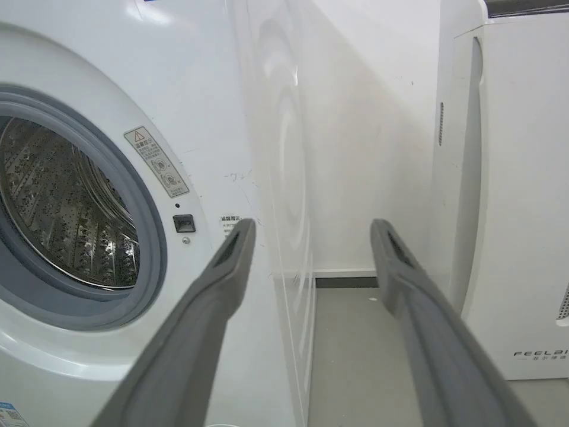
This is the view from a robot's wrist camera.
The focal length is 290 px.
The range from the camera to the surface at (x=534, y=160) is 384 millimetres.
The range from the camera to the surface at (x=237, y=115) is 272 millimetres.
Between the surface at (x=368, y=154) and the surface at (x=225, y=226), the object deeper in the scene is the surface at (x=368, y=154).
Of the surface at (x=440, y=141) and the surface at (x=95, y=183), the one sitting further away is the surface at (x=95, y=183).
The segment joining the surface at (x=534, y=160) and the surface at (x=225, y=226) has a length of 437 millimetres.
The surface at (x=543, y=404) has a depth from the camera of 522 millimetres.
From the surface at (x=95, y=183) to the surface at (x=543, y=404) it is 1129 millimetres.
